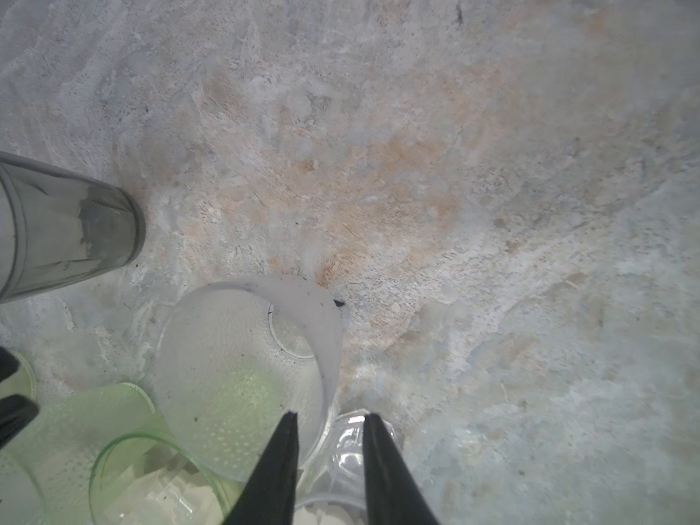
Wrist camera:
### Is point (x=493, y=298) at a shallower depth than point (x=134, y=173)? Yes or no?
Yes

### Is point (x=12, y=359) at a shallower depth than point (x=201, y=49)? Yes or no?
Yes

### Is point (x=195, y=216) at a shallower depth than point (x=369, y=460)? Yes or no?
No

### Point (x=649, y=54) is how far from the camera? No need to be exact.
I'd estimate 145 millimetres.

